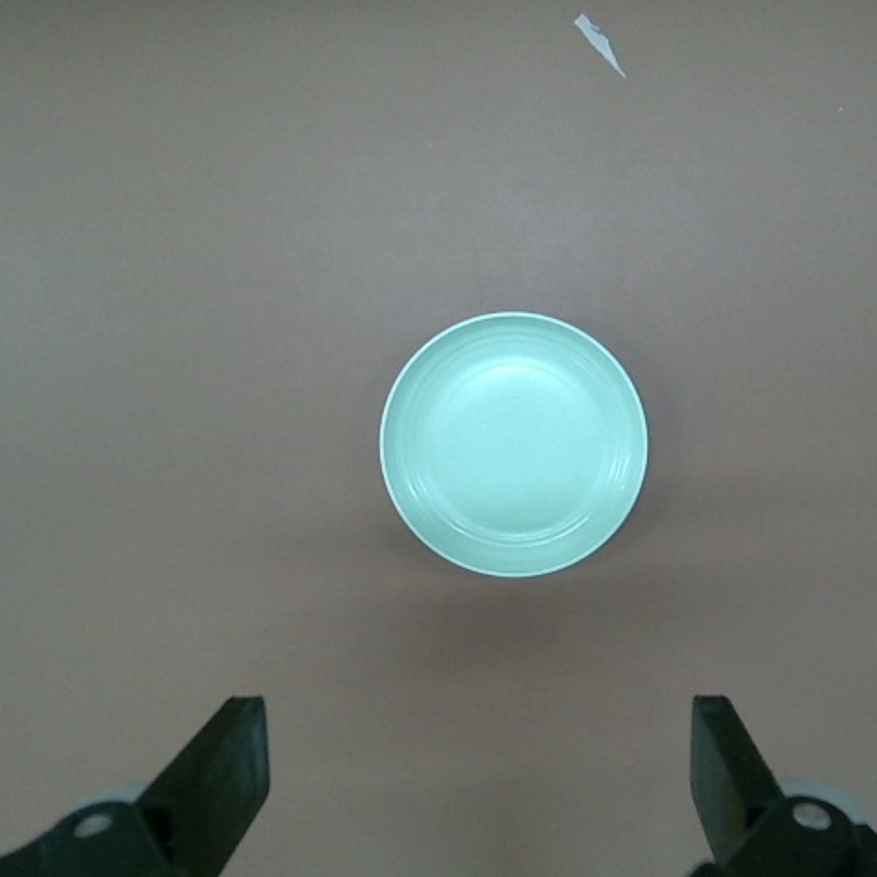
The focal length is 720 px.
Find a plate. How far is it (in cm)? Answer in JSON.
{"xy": [514, 436], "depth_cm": 54.7}
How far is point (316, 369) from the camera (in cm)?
54.8
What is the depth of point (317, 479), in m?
0.56
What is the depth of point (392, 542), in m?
0.56
